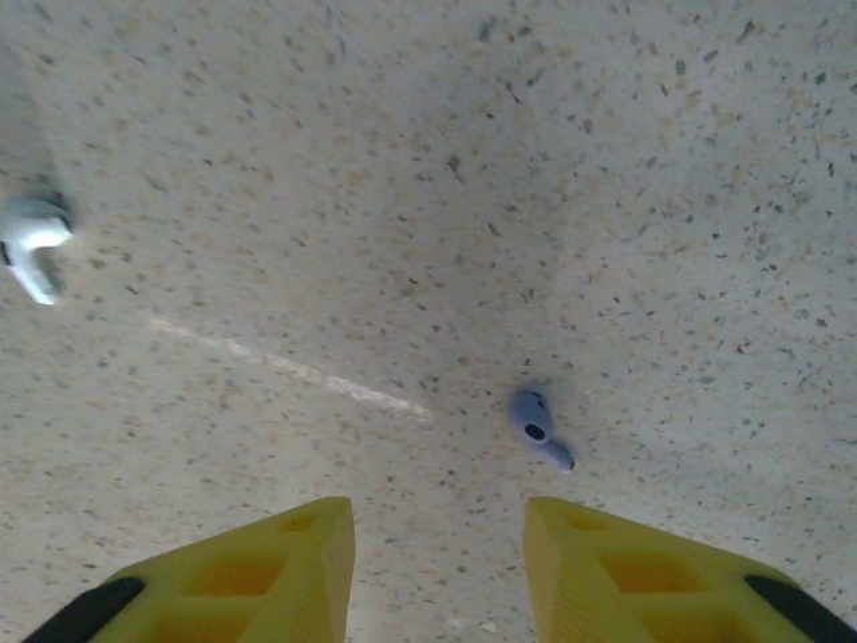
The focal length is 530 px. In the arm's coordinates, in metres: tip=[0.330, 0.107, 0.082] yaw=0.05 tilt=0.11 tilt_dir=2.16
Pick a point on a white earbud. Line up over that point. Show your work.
White earbud: at (34, 224)
Spot straight below the gripper: (449, 355)
Offset right in the picture ≈ -0.113 m
Offset up in the picture ≈ 0.043 m
Picture right, in the arm's axes = (cos(yaw), sin(yaw)) = (cos(0.05), sin(0.05)) = (0.999, 0.050)
Picture up, in the arm's axes = (-sin(yaw), cos(yaw)) = (-0.050, 0.999)
Move = offset right * picture right + offset up * picture up = -0.113 * (0.999, 0.050) + 0.043 * (-0.050, 0.999) = (-0.115, 0.037) m
Goal = tip + move = (0.330, 0.107) + (-0.115, 0.037) = (0.215, 0.144) m
Length of the move = sqrt((-0.115)^2 + 0.037^2) = 0.121 m
Lined up already (within 0.02 m)? 0.121 >= 0.02, so no
